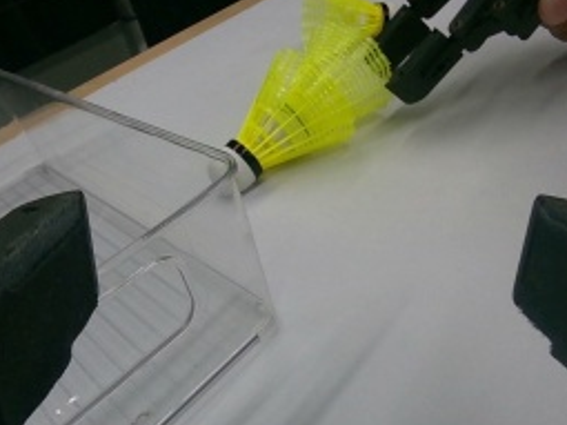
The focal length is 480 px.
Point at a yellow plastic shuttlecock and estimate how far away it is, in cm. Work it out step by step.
Position in the image: (321, 90)
Edge pixels: (241, 131), (385, 61)
Apparent span = √((385 - 241)² + (131 - 61)²) = 160 px
Physical span ≈ 9.7 cm
Depth = focal length × physical span / apparent span = 480 × 9.7 / 160 = 29.1 cm
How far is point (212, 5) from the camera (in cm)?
191.6
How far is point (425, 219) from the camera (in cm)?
23.2
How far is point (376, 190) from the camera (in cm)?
25.8
